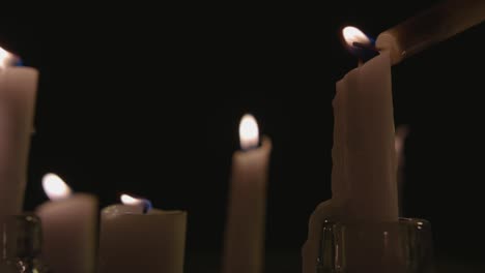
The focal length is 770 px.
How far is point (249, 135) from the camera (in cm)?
38.0
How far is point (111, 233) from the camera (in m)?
0.295
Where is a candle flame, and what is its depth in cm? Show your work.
Position in the image: (249, 132)
Edges: (248, 114), (249, 148)
Apparent span = √((249 - 248)² + (148 - 114)²) = 34 px
Physical span ≈ 1.7 cm
Depth = focal length · physical span / apparent span = 770 · 1.7 / 34 = 38.5 cm
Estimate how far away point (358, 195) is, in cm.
23.9
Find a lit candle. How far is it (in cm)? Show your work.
Position in the image: (365, 143)
Edges: (365, 41), (365, 219)
Apparent span = 219 - 41 = 178 px
Physical span ≈ 5.6 cm
Depth = focal length · physical span / apparent span = 770 · 5.6 / 178 = 24.2 cm
